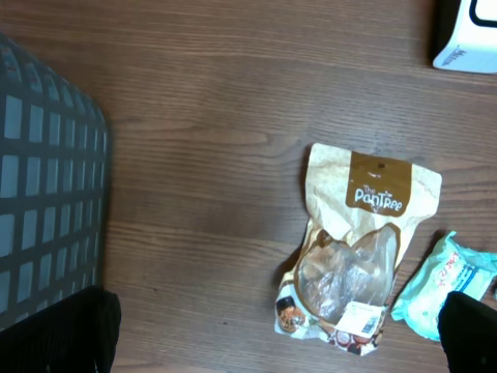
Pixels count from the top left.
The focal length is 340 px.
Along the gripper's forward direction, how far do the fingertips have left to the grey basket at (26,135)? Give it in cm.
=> The remaining forward travel before the fingers are even with the grey basket at (26,135) is 13.8 cm.
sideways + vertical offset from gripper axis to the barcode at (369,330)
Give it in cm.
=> In the tool frame, pointing the fingers straight at the barcode at (369,330) calls for a shift of 10.6 cm to the right and 23.5 cm down.
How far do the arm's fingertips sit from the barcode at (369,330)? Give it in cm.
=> Measured at the fingertips, my distance to the barcode at (369,330) is 32.4 cm.
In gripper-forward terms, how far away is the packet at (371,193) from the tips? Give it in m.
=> Along where the gripper points, the separation between its tips and the packet at (371,193) is 0.240 m.
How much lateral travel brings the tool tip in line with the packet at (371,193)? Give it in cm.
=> The left/right displacement of the packet at (371,193) relative to the tool tip is 10.0 cm to the right.
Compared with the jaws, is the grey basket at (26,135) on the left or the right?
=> Measured against the claw, the grey basket at (26,135) lies left.
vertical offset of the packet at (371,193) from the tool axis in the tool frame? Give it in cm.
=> The TCP, moving up or down in the tool frame to center on the packet at (371,193), needs to go 8.7 cm down.
